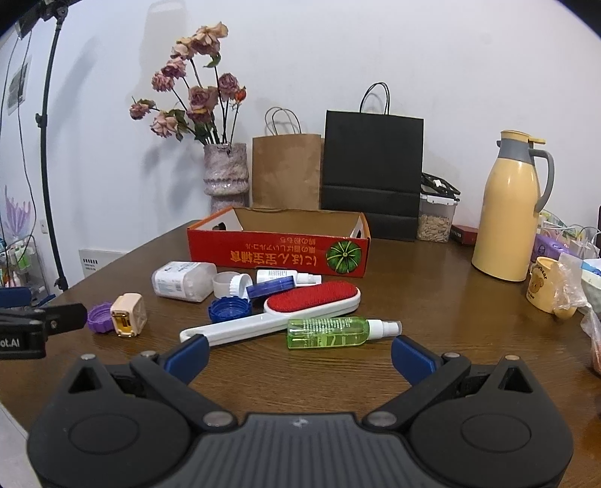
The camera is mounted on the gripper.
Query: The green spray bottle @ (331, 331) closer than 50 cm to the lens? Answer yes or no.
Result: yes
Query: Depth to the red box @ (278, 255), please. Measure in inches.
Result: I'd estimate 18.6 in.
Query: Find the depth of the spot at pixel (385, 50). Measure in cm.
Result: The spot at pixel (385, 50) sits about 59.4 cm away.
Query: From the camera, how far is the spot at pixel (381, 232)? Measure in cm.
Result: The spot at pixel (381, 232) sits about 69.5 cm away.
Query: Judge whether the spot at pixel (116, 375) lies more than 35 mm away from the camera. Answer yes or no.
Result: yes
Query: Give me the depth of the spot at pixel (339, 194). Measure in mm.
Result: Roughly 684 mm from the viewpoint.
